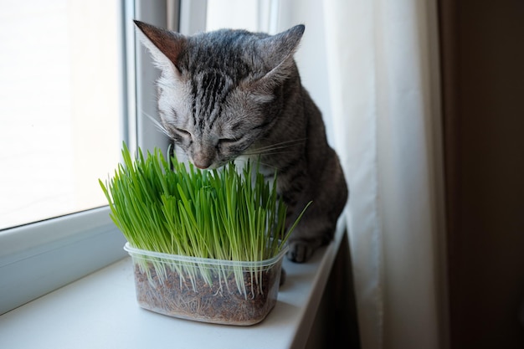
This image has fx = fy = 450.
the gray tabby cat z distance from camera (centimeters) ... 47.2
camera range to the clear plastic container (centimeters) ... 39.8
point (2, 129) range from camera (centimeters) ... 44.0
measured depth of point (241, 195) (centimeters) ... 39.7
